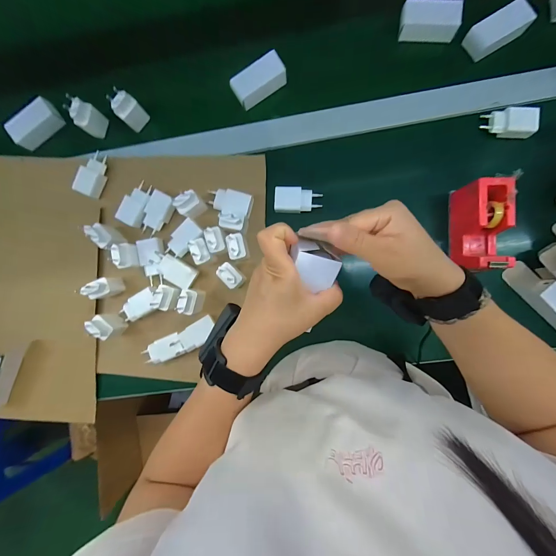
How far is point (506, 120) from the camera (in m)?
0.431
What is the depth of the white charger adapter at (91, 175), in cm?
49.1
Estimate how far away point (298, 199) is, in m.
0.458
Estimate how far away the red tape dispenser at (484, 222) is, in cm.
41.8
